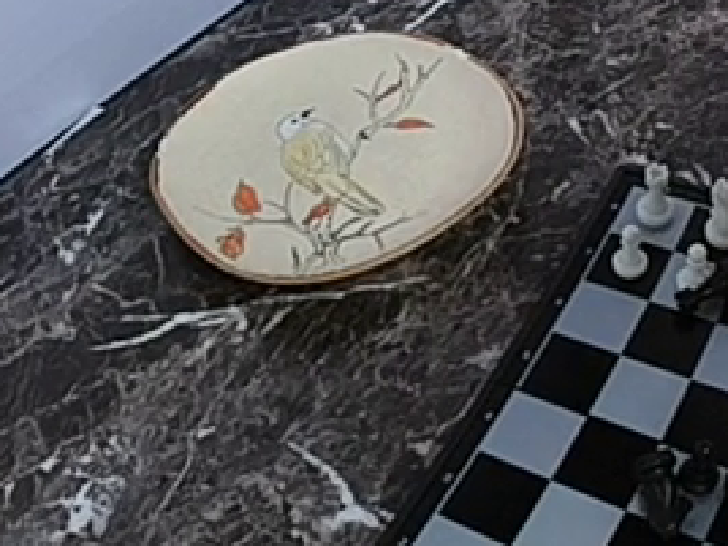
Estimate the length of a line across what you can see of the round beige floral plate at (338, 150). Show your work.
True span ~ 19.2 cm
Edges: (180, 232), (495, 74)
Apparent span = sqrt((495 - 180)**2 + (232 - 74)**2) = 352 px
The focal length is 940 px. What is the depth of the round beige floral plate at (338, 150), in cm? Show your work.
Distance from the camera = focal length * true span / apparent span = 940 * 19.2 / 352 = 51.3 cm
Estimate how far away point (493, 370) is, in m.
0.390
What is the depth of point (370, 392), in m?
0.399
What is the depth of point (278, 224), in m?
0.480
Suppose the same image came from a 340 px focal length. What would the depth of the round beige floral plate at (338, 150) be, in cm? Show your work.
Distance from the camera = focal length * true span / apparent span = 340 * 19.2 / 352 = 18.5 cm
